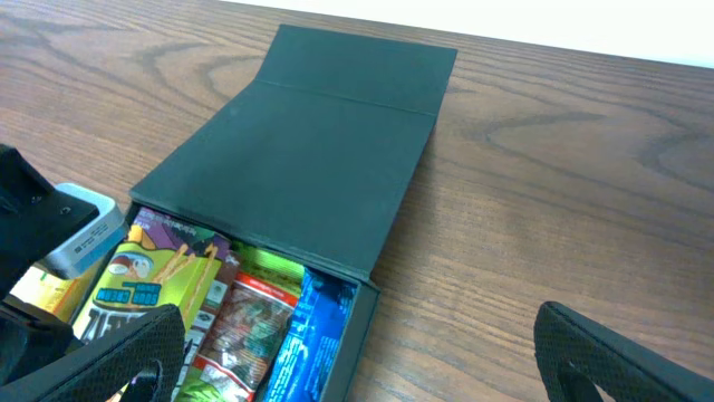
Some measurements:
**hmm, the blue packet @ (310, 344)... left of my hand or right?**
left

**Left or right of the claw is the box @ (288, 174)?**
left

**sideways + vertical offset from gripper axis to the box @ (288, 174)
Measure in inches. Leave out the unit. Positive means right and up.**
(-2.1, -1.2)

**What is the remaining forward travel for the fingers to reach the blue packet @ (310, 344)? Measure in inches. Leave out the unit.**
4.8

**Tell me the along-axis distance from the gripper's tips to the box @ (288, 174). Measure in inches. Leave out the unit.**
7.9

